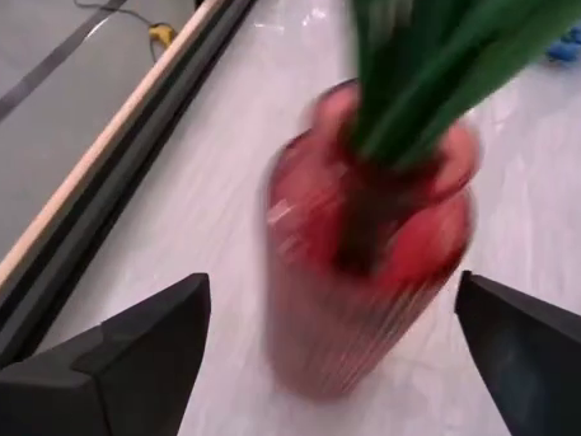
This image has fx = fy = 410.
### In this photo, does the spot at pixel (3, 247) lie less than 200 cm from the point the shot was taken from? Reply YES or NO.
YES

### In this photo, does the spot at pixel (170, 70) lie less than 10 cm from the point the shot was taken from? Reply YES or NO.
NO

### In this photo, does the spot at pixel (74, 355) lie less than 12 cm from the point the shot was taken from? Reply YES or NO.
YES

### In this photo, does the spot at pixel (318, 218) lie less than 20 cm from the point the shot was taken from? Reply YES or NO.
YES

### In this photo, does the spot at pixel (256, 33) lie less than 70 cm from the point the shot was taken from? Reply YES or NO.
YES

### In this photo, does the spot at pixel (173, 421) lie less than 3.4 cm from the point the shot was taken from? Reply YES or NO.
NO

